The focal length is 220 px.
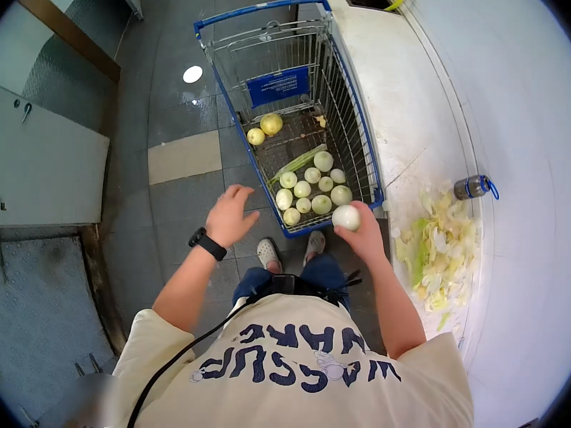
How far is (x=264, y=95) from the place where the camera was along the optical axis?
2.754ft

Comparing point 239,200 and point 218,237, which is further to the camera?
point 239,200

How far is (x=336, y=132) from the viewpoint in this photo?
2.976 feet

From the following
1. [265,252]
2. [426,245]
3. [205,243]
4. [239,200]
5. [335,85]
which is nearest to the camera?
[205,243]

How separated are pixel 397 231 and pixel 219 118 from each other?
53.41 inches

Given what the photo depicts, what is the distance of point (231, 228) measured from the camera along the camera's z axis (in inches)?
15.69

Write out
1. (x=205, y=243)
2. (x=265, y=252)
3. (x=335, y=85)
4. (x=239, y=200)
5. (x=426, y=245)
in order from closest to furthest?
1. (x=205, y=243)
2. (x=239, y=200)
3. (x=426, y=245)
4. (x=335, y=85)
5. (x=265, y=252)

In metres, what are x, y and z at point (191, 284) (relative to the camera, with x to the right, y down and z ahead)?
(-0.156, 0.119, 0.333)

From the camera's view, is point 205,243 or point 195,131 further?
point 195,131

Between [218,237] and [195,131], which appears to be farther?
[195,131]

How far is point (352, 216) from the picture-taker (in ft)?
1.573

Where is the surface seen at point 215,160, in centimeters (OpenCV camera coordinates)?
(-46.9, -35.8, 138.6)

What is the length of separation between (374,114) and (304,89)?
371 millimetres

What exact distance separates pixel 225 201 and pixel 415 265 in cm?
62.5

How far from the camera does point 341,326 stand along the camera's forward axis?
31.4cm

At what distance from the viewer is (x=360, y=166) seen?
79.5 cm

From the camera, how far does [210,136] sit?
1.405 meters

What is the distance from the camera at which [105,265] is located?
4.307ft

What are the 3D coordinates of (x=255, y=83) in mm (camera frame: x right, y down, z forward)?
(-117, -523, 766)

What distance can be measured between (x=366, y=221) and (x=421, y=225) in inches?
13.21

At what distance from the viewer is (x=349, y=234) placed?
0.466 metres

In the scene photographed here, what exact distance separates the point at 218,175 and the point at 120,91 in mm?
1450

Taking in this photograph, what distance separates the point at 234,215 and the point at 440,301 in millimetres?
784
